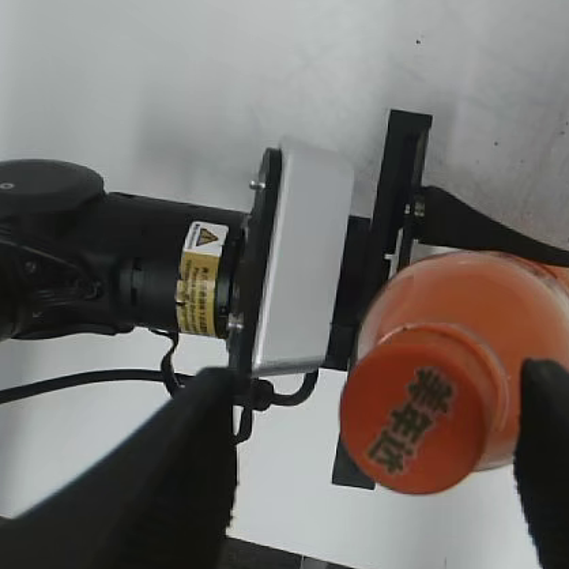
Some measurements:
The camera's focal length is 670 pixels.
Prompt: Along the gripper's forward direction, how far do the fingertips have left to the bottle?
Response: 21 millimeters.

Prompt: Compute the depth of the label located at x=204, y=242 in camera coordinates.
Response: 275 millimeters.

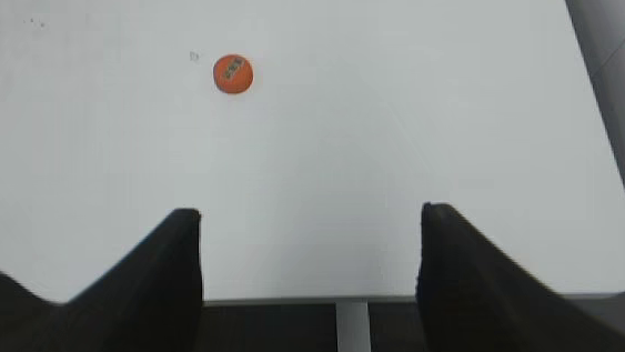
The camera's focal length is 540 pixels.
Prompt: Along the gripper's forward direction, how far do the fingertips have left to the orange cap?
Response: 287 millimeters.

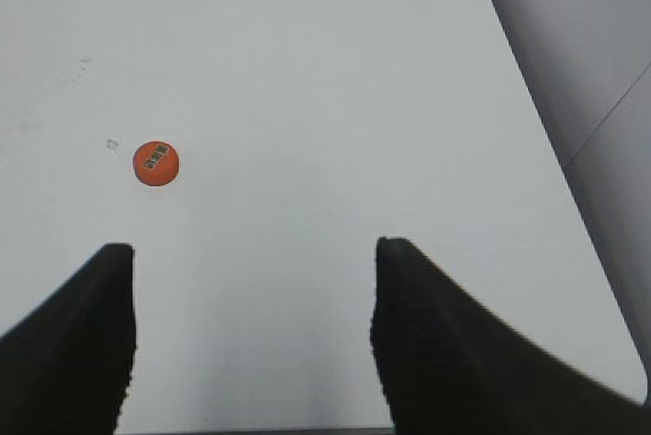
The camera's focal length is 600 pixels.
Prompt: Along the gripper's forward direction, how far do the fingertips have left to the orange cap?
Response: 248 millimeters.

